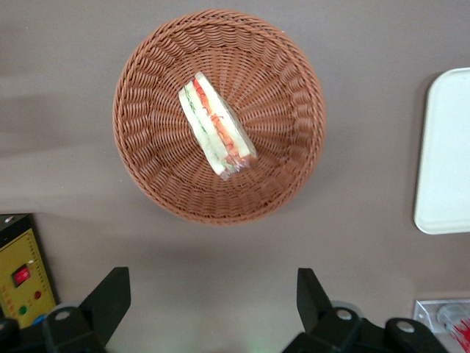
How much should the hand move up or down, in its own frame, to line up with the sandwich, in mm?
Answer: Go 85 millimetres up.
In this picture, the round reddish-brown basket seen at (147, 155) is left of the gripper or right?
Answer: Left, no doubt.
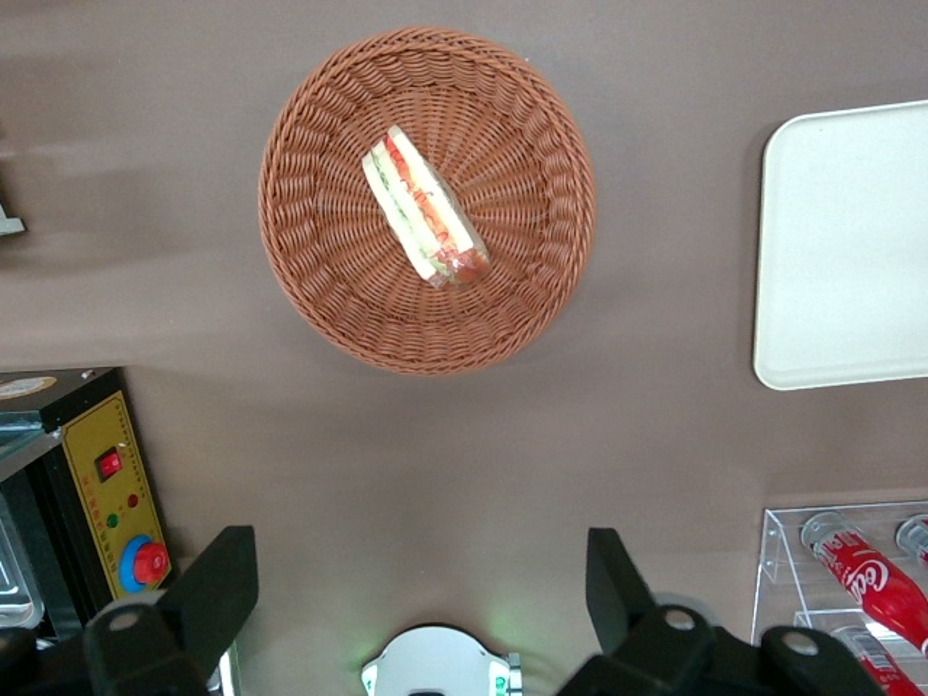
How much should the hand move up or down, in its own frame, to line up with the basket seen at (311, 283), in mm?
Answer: Go 58 millimetres up.
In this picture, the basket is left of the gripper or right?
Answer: Left, no doubt.
